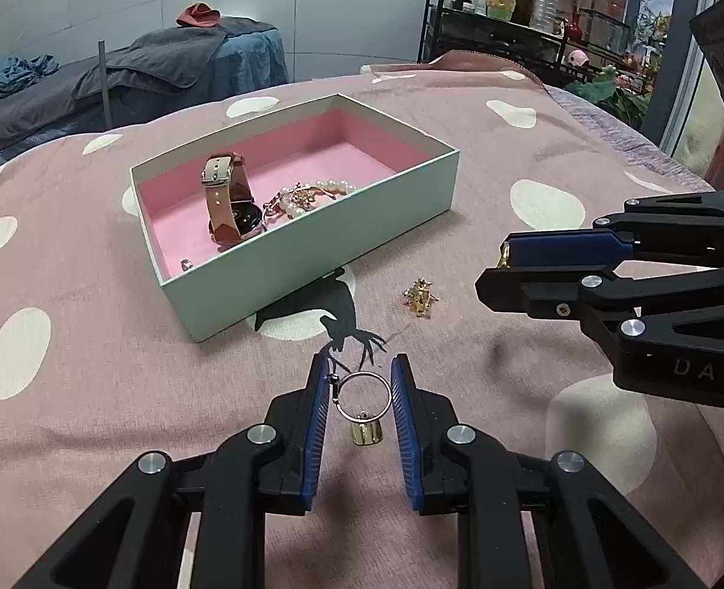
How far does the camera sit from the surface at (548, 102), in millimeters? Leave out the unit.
431

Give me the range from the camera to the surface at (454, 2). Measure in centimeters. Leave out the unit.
70.2

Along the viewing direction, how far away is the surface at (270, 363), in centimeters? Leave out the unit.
17.7

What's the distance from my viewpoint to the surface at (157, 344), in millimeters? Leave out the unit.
176

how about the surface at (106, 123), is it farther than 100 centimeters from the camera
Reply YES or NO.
NO

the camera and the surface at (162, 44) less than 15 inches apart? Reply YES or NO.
NO

